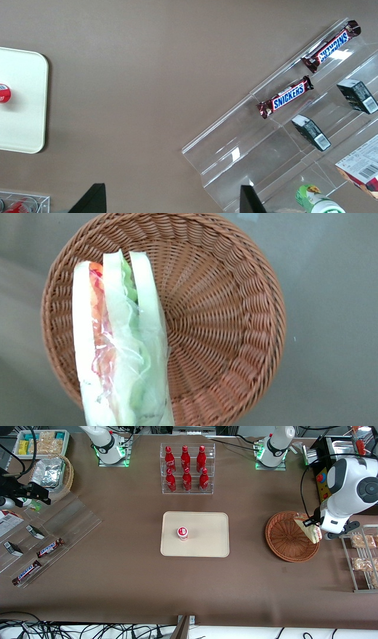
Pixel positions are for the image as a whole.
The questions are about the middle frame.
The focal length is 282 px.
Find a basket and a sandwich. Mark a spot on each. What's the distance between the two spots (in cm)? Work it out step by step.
Basket: pixel (219, 318), depth ≈ 36.2 cm
Sandwich: pixel (117, 360), depth ≈ 13.3 cm
Difference across the image ≈ 10.7 cm
Depth difference = 36.2 − 13.3 = 22.9 cm
Distance = √(difference across the image² + depth difference²) = √(10.7² + 22.9²) = 25.3 cm
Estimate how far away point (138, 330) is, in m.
0.147
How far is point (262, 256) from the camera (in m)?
0.301
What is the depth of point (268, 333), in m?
0.321
